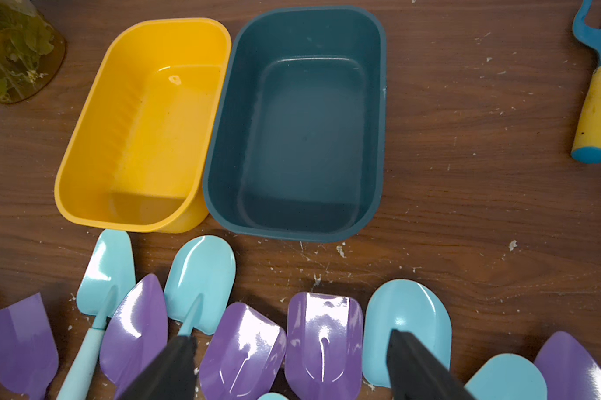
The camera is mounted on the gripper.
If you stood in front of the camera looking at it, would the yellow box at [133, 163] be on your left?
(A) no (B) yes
(A)
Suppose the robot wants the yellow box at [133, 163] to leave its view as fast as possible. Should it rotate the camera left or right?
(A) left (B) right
(B)
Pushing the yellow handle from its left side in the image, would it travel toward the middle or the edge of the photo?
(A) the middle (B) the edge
(B)
